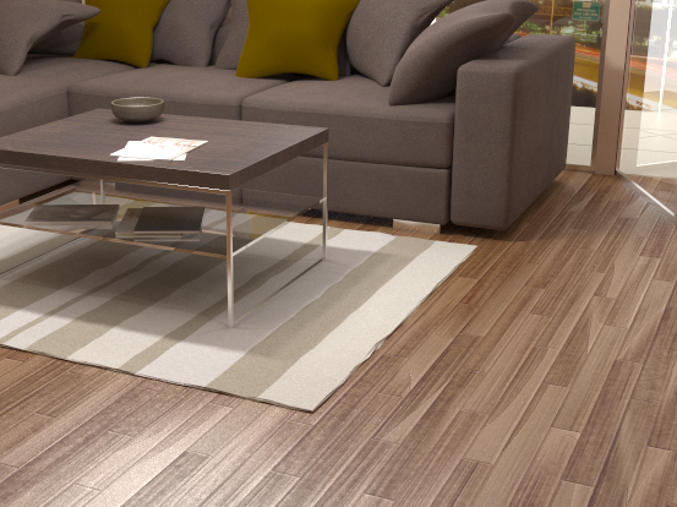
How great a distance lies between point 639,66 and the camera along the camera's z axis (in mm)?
5630

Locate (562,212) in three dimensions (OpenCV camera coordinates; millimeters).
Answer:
(1054, -195, 5287)

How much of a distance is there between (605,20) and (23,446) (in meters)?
4.05

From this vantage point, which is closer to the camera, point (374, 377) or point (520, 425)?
point (520, 425)

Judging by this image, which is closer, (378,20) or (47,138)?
(47,138)

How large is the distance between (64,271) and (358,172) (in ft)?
4.67

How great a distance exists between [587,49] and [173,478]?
3925 mm

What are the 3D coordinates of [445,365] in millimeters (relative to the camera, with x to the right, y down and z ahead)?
(338, 359, 3538)

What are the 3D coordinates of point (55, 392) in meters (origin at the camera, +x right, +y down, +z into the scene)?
(-0.87, 0.43, 3.26)

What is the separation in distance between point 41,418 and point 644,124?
11.8ft

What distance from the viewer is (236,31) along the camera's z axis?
5.85 meters

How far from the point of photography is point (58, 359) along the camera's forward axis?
3.50 m

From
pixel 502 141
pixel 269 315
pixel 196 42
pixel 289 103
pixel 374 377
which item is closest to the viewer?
pixel 374 377

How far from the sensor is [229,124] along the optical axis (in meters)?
4.42

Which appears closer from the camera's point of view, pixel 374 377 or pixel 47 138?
pixel 374 377

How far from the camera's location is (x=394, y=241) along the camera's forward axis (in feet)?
15.7

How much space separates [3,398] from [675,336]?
7.35 ft

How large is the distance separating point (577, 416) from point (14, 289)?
2.16 meters

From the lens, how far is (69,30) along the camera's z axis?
6156 millimetres

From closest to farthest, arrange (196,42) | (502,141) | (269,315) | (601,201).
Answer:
1. (269,315)
2. (502,141)
3. (601,201)
4. (196,42)

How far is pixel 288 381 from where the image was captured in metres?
3.37

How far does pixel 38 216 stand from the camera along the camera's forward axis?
4.08m

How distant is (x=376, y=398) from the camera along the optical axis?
3289 mm
